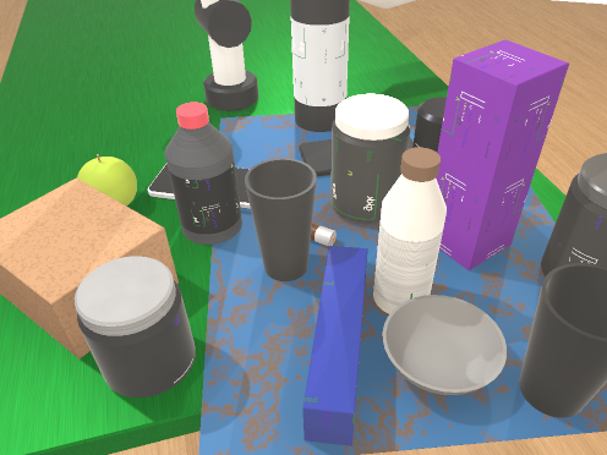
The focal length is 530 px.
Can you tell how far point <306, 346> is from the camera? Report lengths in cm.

Close to 48cm.

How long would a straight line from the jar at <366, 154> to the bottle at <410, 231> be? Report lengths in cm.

About 14cm, straight-line.

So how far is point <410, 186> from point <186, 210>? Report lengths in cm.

It's about 25cm.

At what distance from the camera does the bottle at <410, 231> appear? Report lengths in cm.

Roughly 44cm from the viewpoint.

